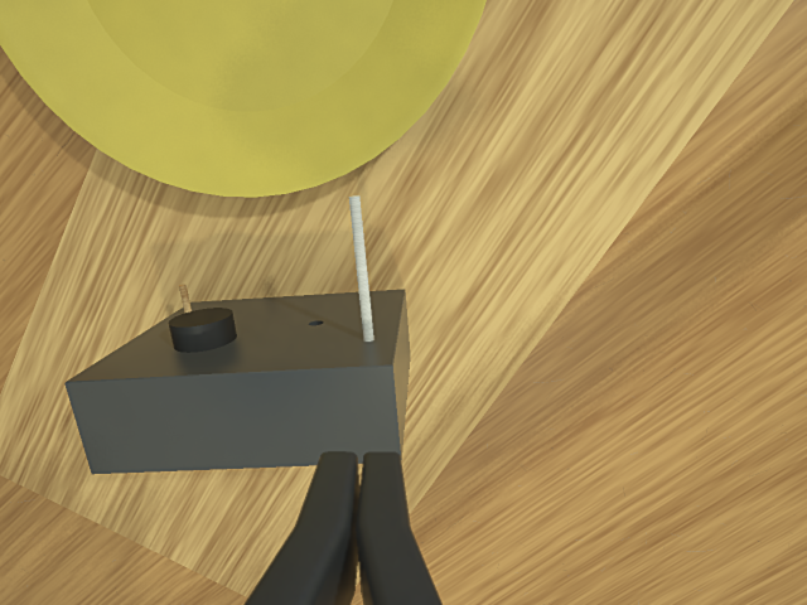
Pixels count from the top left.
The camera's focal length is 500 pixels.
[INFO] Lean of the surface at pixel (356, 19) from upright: 90 degrees
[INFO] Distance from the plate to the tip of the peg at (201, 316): 1.3 cm
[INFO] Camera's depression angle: 73 degrees
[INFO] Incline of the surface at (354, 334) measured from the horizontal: 90 degrees
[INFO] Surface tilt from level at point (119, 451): 0 degrees
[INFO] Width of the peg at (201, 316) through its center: 3.0 cm
